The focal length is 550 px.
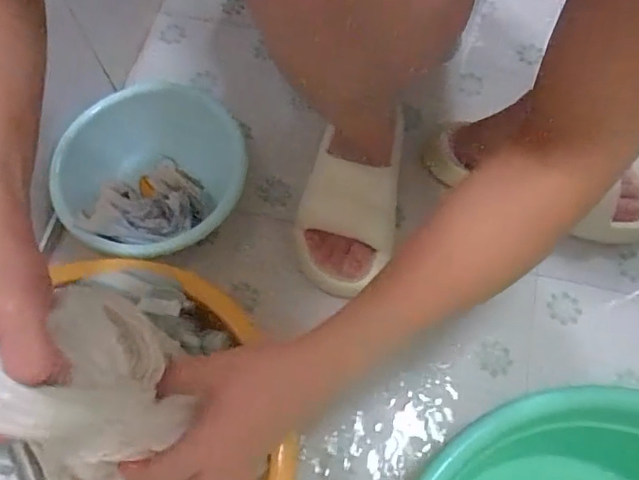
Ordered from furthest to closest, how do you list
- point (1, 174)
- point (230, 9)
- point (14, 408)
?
point (230, 9) > point (1, 174) > point (14, 408)

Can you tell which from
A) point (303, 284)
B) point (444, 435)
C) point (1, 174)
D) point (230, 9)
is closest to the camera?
point (1, 174)

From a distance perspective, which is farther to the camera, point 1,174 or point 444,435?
point 444,435

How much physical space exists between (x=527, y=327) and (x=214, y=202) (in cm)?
39.5

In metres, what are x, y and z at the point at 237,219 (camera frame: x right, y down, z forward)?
(-0.106, -0.026, 0.710)

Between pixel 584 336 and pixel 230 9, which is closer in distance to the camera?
pixel 584 336

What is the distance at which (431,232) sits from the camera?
0.347 m

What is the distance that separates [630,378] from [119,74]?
0.731 meters

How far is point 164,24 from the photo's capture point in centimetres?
84.2

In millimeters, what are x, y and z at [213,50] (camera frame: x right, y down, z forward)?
(-159, -284, 817)

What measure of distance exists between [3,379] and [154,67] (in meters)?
0.668

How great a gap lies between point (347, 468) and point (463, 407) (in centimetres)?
14.2

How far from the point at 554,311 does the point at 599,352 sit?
0.064 m

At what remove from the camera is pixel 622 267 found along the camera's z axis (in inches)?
25.89

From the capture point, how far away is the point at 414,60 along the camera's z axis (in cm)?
56.1

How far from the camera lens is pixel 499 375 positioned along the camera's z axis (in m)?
0.605

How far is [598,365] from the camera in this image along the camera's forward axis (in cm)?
60.7

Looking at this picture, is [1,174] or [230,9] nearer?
[1,174]

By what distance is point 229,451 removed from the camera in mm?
336

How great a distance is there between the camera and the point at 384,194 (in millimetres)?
647

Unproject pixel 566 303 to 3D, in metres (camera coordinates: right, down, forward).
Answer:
(0.287, 0.073, 0.634)

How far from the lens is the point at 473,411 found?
0.594 m

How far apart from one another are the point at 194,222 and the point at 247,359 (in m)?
0.310
